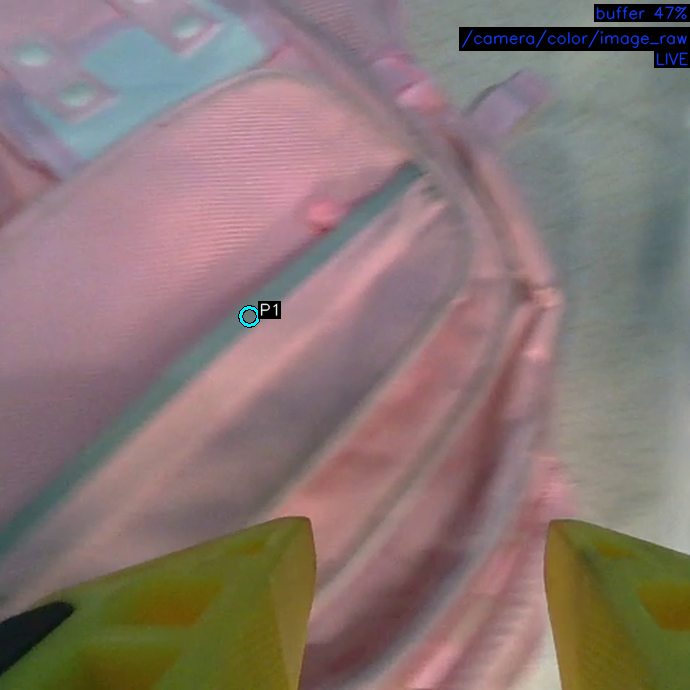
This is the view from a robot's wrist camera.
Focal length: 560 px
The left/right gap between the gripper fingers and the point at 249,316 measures 7cm left.
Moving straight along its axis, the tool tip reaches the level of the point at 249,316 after 12cm.
